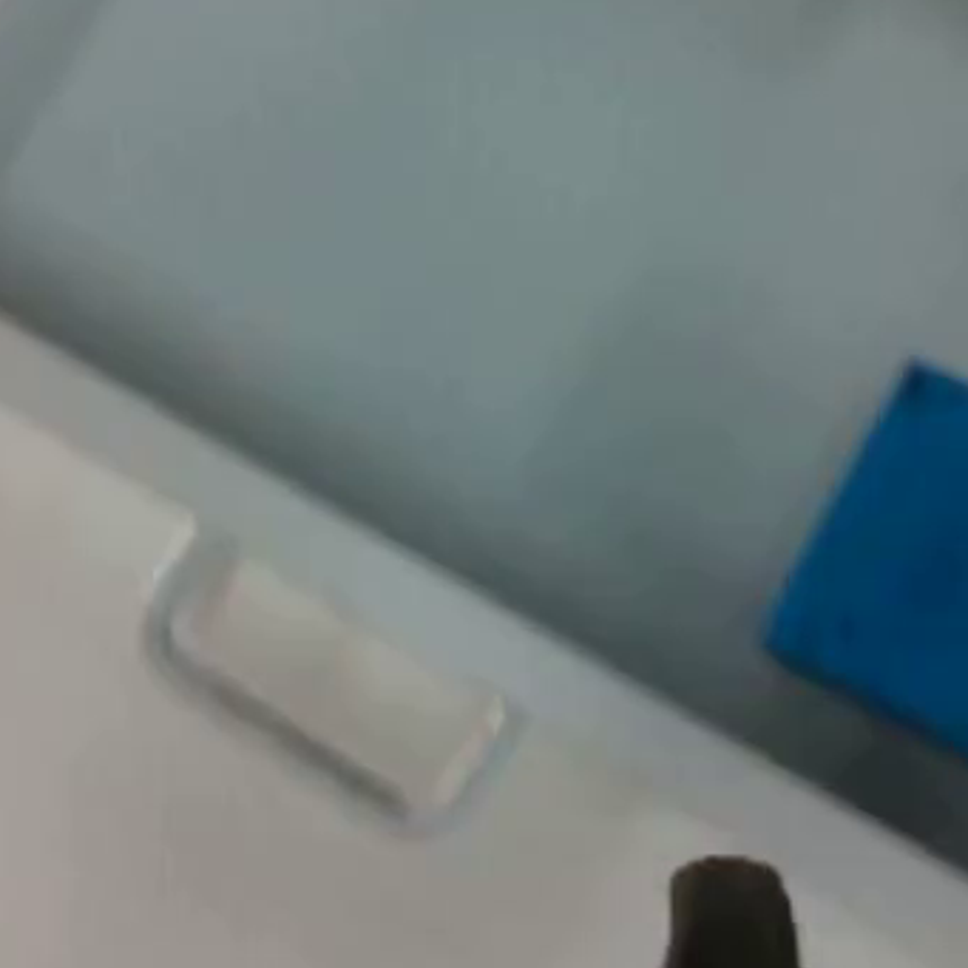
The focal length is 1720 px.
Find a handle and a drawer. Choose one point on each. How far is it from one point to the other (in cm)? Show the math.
Handle: pixel (407, 739), depth ~ 32.4 cm
Drawer: pixel (469, 183), depth ~ 35.9 cm
Offset across the image ~ 11.2 cm
Depth offset = 35.9 - 32.4 = 3.5 cm
Straight-line distance = sqrt(offset across the image**2 + depth offset**2) = sqrt(11.2**2 + 3.5**2) = 11.7 cm
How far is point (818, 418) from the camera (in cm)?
33.4
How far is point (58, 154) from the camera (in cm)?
37.3
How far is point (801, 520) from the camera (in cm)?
32.8
